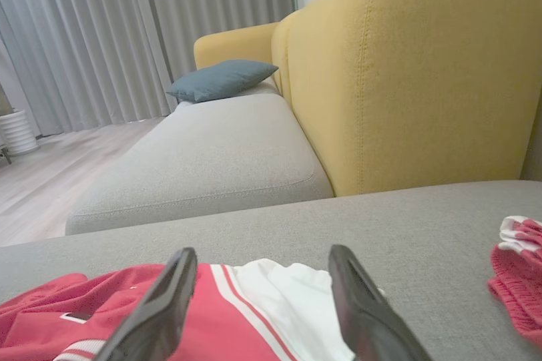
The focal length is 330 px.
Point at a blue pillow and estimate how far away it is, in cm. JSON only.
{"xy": [223, 79], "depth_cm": 162.4}
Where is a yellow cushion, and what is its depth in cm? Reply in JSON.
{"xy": [419, 39], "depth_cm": 45.3}
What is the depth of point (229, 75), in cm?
163.8
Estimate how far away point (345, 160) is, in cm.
59.7
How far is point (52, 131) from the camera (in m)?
3.758
